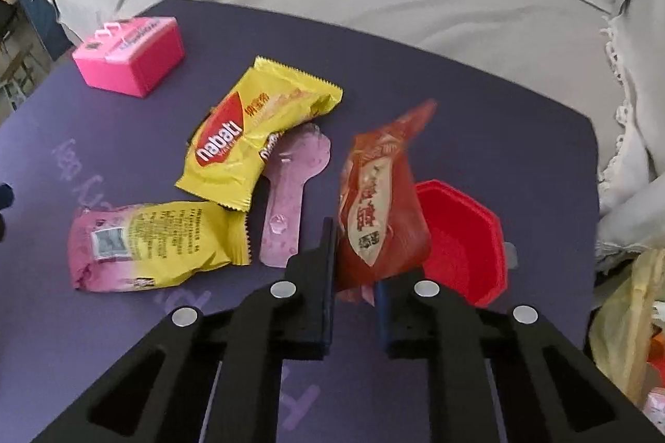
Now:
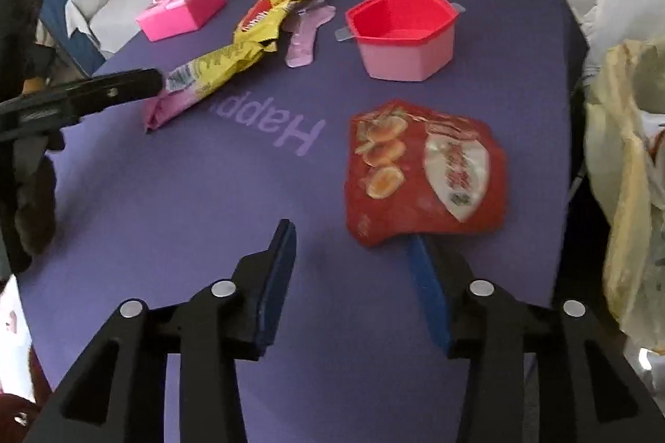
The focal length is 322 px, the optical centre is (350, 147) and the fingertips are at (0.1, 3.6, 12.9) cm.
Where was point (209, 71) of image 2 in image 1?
[151, 263]
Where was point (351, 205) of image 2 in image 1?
out of view
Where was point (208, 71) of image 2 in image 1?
[150, 262]
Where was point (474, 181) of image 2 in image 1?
out of view
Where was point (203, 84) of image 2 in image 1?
[143, 275]
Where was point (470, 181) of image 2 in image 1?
out of view
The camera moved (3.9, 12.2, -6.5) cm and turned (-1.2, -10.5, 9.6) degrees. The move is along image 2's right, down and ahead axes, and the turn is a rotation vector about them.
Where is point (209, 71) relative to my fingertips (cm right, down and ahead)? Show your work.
Match in image 1: (151, 263)
Lens distortion: too large to triangulate
Depth by eye ≈ 21.2 cm
Right of the camera ≈ -10.2 cm
Down from the camera ≈ -5.5 cm
From the fingertips = (right, down, depth) − fingertips = (-10.2, -5.5, 21.2) − (0.1, 3.6, 12.9) = (-10.3, -9.1, 8.3) cm
Between the fingers? no
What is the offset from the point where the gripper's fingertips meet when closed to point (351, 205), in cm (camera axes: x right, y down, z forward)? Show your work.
Match in image 1: out of view, so can't triangulate
Depth by eye ≈ 13.2 cm
Right of the camera = (x − centre x) × depth / focal length = (351 − 350) × 13.2 / 322 = 0.0 cm
Down from the camera = (y − centre y) × depth / focal length = (205 − 147) × 13.2 / 322 = 2.4 cm
From the fingertips = (right, down, depth) − fingertips = (0.0, 2.4, 13.2) − (0.1, 3.6, 12.9) = (-0.1, -1.2, 0.3) cm
Between the fingers? maybe
